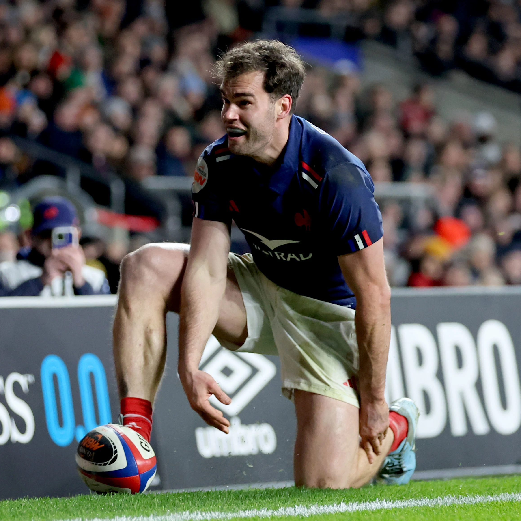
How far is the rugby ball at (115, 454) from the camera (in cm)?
813.3
